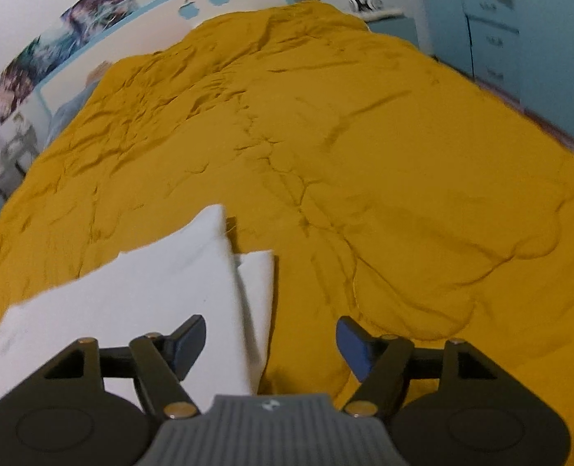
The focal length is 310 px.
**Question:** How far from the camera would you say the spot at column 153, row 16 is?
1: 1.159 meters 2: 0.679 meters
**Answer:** 1

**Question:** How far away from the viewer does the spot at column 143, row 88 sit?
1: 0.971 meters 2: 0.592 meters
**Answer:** 1

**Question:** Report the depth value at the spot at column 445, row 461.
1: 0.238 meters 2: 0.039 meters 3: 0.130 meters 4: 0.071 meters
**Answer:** 2

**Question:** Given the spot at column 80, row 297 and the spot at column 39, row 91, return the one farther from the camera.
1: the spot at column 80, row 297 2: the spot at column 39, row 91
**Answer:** 2

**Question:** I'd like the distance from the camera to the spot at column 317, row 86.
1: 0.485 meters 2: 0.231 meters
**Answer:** 1

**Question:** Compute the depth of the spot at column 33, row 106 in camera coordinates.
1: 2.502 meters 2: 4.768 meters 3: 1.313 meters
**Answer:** 3

